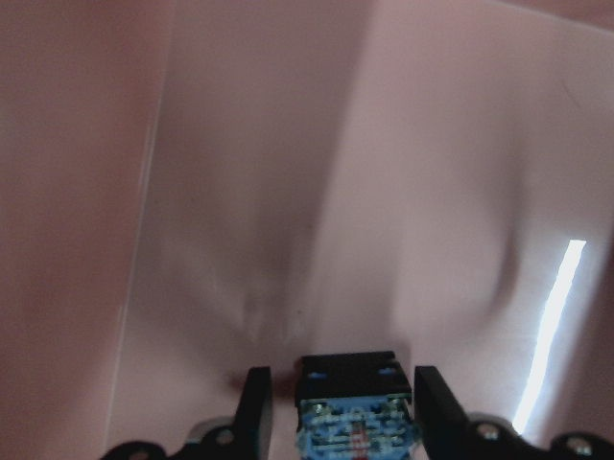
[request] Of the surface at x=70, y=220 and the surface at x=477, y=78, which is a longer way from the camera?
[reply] the surface at x=477, y=78
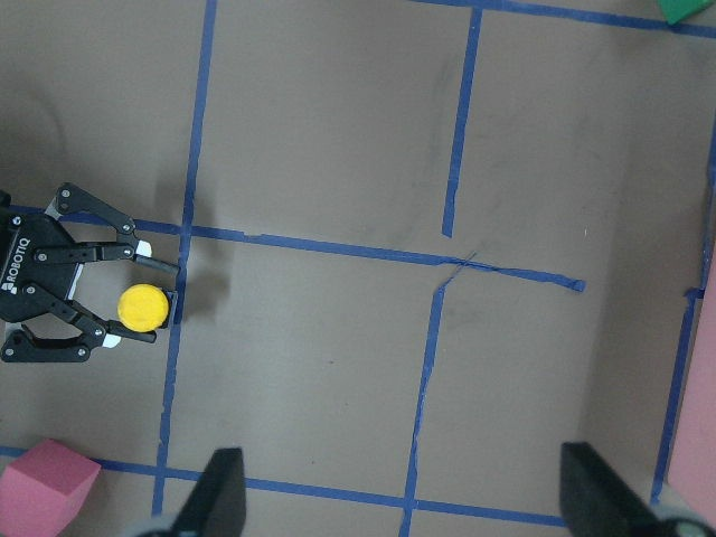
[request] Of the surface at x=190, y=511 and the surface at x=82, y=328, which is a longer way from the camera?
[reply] the surface at x=82, y=328
